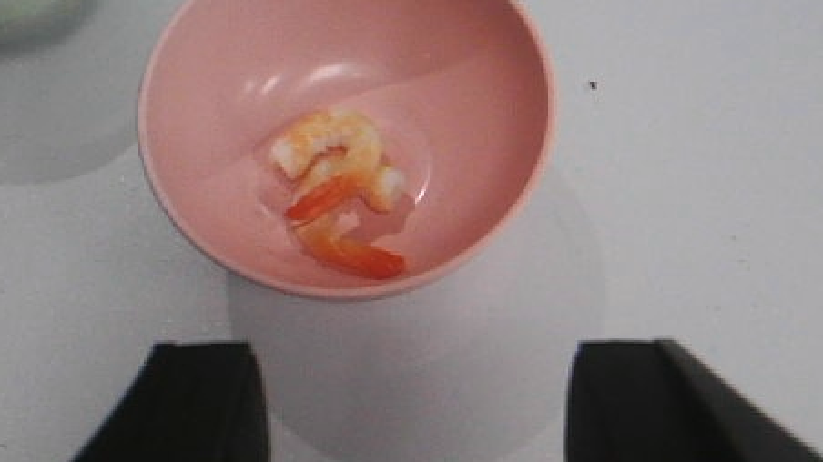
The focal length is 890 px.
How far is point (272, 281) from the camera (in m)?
0.266
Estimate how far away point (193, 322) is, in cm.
32.2
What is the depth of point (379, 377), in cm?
31.2
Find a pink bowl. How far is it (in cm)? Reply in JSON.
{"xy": [377, 24], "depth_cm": 33.6}
